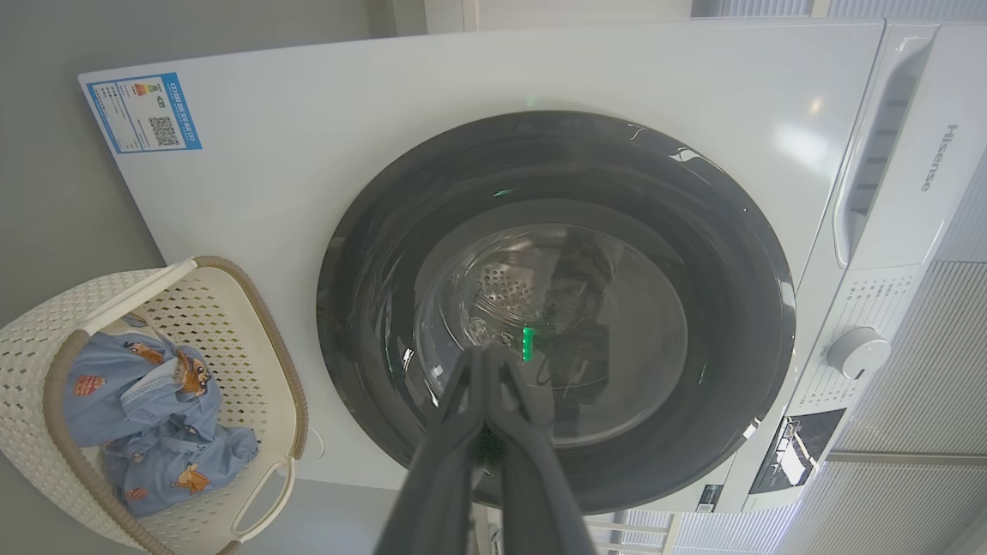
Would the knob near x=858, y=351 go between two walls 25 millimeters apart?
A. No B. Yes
A.

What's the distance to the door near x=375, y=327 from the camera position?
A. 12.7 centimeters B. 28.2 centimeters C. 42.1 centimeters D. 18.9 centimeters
C.

